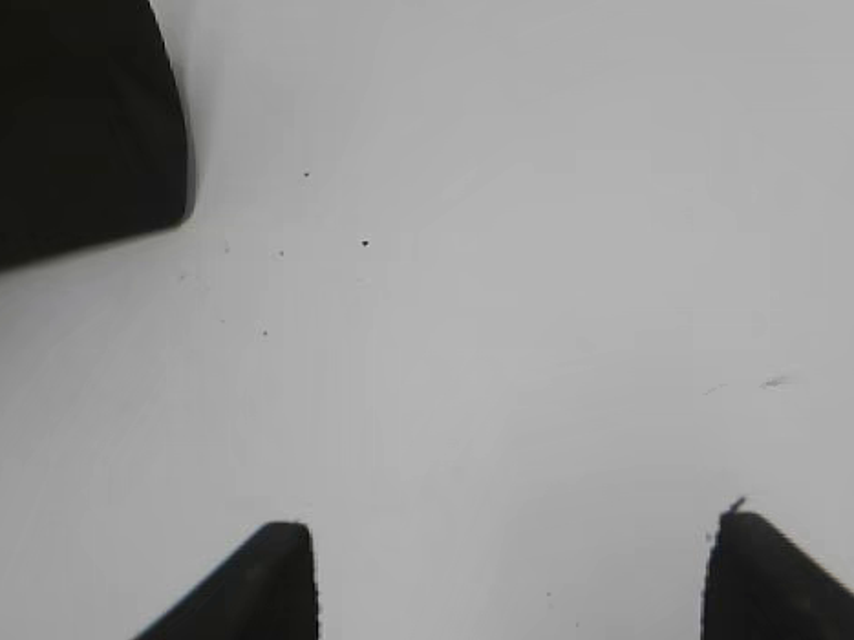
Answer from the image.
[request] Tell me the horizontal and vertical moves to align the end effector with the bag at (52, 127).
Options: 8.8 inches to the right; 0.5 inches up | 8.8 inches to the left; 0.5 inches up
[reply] 8.8 inches to the left; 0.5 inches up
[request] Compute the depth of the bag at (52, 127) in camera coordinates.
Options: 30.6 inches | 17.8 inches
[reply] 17.8 inches
